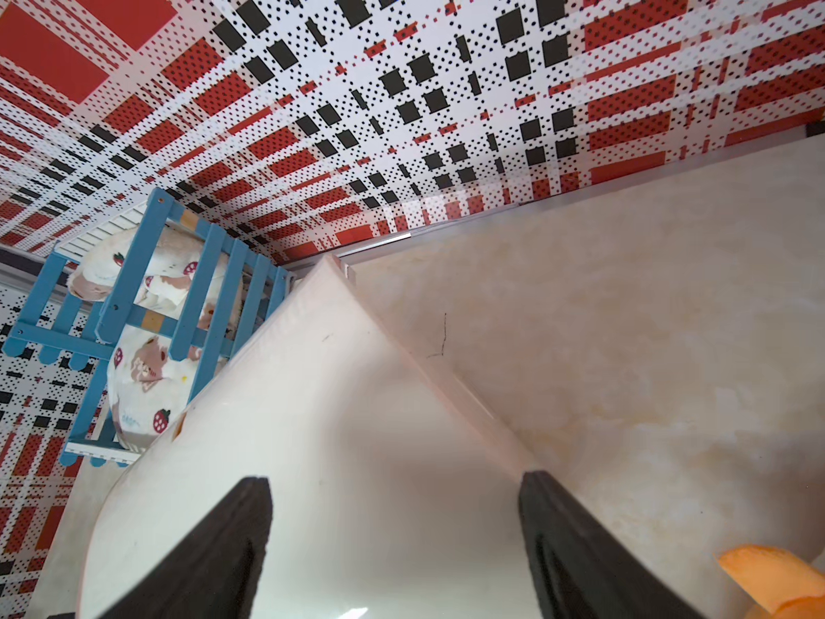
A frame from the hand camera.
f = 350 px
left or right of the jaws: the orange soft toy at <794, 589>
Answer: right
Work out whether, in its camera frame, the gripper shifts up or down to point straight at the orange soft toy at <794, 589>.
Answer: down
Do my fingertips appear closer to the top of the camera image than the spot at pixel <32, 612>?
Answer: yes
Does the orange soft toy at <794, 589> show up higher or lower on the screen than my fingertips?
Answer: lower
